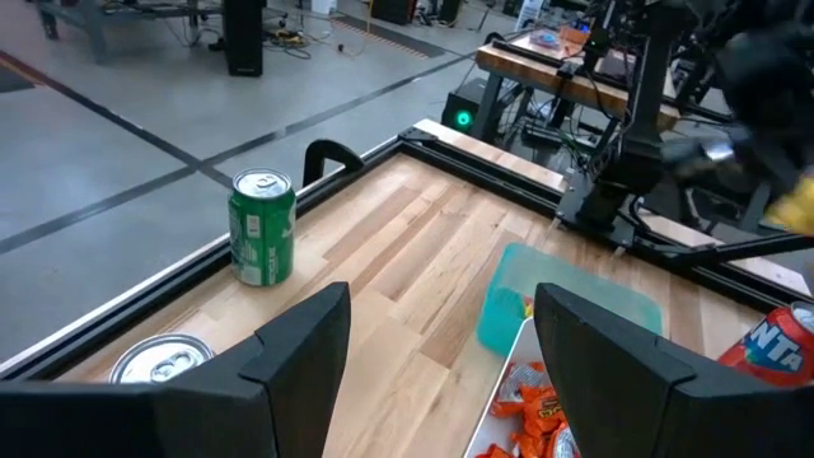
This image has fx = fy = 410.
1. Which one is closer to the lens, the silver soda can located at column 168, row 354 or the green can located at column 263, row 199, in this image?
the silver soda can
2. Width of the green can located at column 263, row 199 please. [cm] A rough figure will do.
6 cm
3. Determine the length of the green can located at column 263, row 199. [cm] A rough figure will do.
13 cm
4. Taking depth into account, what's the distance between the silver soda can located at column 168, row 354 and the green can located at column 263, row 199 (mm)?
173 mm
